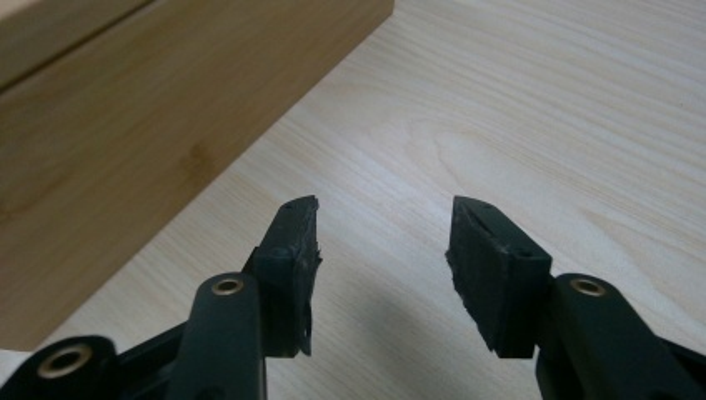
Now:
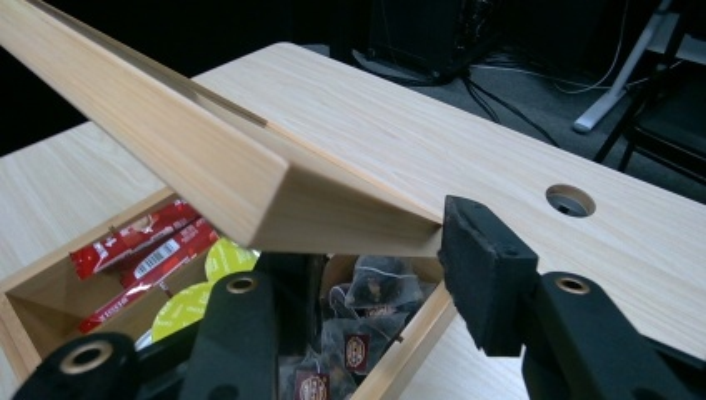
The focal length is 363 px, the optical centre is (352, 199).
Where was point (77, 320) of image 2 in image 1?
out of view
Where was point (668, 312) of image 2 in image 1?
[675, 0]
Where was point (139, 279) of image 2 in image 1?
out of view
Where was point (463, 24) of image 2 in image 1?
out of view
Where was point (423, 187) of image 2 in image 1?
out of view
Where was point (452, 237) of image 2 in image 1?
on the gripper
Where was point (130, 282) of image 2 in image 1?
out of view
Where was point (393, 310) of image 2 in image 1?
out of view
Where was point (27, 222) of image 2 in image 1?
out of view
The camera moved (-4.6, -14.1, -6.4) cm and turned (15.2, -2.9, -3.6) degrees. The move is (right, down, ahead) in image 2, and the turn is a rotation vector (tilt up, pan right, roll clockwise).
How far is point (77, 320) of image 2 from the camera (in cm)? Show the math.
Same point in image 1: out of view, so can't triangulate
Depth ~ 27.2 cm
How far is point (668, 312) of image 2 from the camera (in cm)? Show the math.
Same point in image 1: (675, 0)
Lens distortion: small
Without the rotation = (675, 0) rotated by (-15.2, 2.9, 3.6) degrees = (685, 125)
Shift in y = 125 - 312 = -187 px
Pixels from centre = 125 - 199 = -74 px
Depth = (focal length * move down - pixels from centre * move ahead) / shift = (363 * (-14.1) - (-74) * (-6.4)) / (-187) = (-5118.3 - 473.6) / (-187) = -5591.9 / (-187) = 29.9 cm
